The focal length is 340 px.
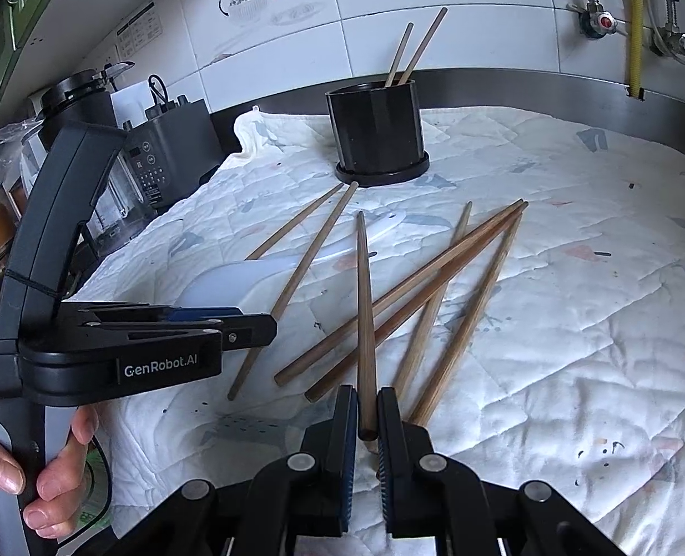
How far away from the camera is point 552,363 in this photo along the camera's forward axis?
5.58 inches

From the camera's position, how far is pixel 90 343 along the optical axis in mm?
93

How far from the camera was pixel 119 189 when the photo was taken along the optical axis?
1.451ft

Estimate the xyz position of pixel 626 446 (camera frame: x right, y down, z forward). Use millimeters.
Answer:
(121, 70, 94)

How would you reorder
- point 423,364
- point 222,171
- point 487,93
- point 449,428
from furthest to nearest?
point 222,171 > point 487,93 > point 423,364 > point 449,428

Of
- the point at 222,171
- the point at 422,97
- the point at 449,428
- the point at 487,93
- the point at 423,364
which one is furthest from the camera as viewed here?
the point at 222,171

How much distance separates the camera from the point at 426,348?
0.560ft

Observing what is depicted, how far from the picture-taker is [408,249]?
25.0 centimetres

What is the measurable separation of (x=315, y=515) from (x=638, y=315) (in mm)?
203

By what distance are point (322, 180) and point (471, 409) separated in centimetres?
33.7

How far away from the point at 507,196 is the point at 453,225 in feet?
0.264

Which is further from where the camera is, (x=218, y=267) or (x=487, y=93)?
(x=487, y=93)

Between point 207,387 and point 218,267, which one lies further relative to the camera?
point 218,267

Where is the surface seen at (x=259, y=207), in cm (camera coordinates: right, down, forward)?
(-9.7, -8.3, 38.4)

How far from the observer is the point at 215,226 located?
37.3cm

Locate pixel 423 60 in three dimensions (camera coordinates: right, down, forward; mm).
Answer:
(117, -335, 434)

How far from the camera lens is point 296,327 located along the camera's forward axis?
20.8 cm

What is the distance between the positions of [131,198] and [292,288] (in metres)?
0.399

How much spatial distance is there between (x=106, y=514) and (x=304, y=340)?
17.1cm

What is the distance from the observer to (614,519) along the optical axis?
0.240 feet

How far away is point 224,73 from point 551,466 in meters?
0.739

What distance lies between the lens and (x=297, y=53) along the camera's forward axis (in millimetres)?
494

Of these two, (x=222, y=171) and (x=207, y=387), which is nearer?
(x=207, y=387)
